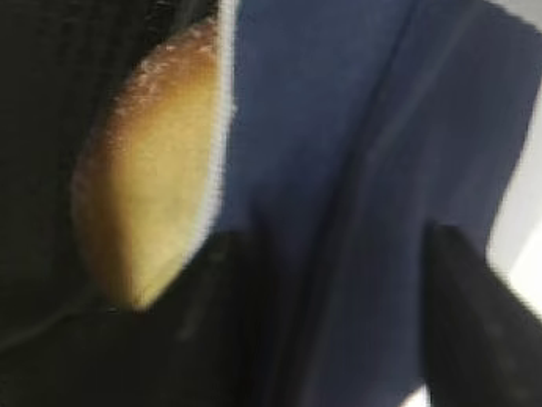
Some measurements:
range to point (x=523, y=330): 87 millimetres
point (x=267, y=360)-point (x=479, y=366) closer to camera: point (x=479, y=366)
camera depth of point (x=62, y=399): 80 millimetres
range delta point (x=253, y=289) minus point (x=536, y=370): 40 millimetres
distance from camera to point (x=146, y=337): 91 millimetres
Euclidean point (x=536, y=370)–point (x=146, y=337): 43 millimetres
